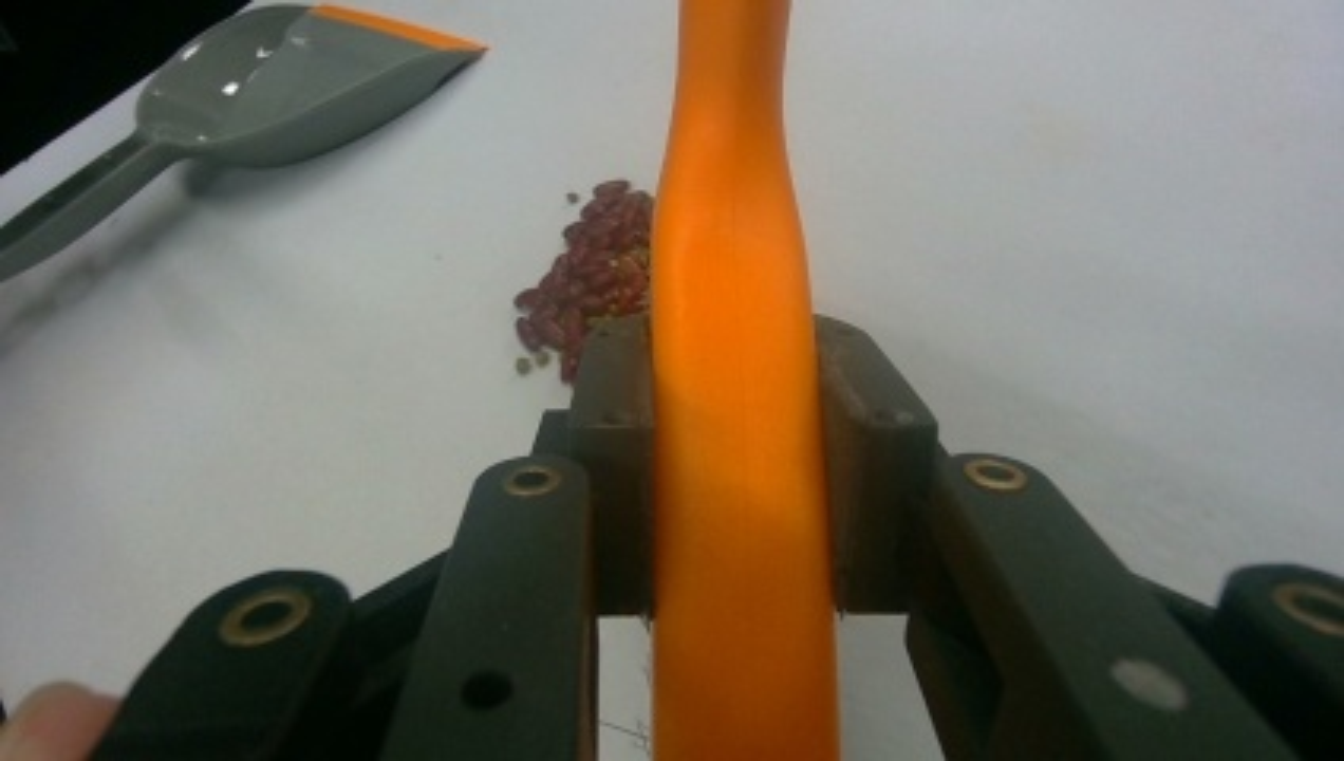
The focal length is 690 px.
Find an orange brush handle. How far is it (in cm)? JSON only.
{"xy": [743, 632], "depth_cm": 7.6}
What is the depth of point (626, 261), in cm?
25.3
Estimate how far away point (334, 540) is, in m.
0.226
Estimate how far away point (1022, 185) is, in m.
0.230
